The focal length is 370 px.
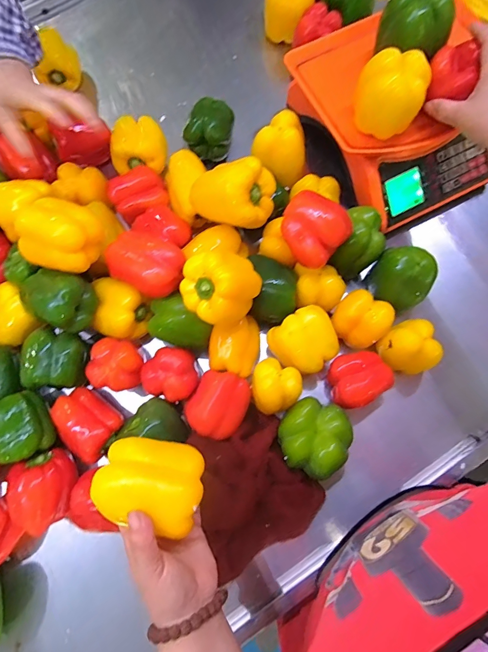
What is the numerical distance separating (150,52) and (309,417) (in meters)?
0.737

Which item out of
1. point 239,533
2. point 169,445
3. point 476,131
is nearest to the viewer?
point 169,445

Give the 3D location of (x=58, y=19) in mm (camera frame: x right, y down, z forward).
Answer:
(-371, -612, 742)

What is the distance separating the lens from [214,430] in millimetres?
467

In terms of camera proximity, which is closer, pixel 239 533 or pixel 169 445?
pixel 169 445

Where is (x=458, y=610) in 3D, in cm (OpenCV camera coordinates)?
(12.2, 16.2, 21.1)

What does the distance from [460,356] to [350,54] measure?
0.608 metres

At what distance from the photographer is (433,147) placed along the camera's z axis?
0.522 m

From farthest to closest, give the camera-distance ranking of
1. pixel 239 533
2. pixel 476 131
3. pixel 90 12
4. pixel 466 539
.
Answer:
1. pixel 90 12
2. pixel 239 533
3. pixel 476 131
4. pixel 466 539

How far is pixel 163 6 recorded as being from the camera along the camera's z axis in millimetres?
734

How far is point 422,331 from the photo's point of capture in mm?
485

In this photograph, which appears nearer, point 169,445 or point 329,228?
point 169,445

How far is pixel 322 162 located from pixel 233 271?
0.339m

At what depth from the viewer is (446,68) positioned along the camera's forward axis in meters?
0.458

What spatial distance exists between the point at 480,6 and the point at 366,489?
971 mm

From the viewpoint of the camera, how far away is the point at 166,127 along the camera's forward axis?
67.6 cm

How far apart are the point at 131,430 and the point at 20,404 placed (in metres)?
0.148

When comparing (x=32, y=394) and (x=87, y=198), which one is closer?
(x=32, y=394)

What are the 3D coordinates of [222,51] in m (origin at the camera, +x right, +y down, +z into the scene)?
(-0.040, -0.522, 0.706)

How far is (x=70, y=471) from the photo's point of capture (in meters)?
0.492

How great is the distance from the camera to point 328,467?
0.445 meters

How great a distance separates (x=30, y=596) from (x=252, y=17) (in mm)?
1070

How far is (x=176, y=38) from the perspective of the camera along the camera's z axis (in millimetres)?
716
